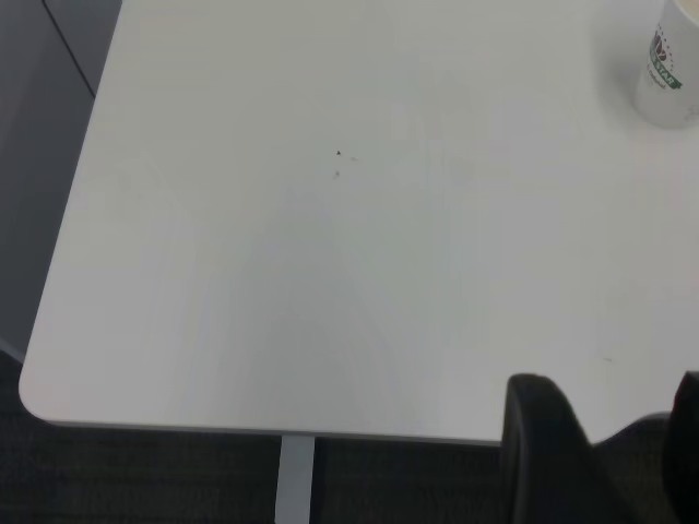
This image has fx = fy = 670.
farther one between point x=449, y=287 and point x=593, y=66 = Point x=593, y=66.
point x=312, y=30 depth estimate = 62.1 cm.
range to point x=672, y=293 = 49.8 cm.
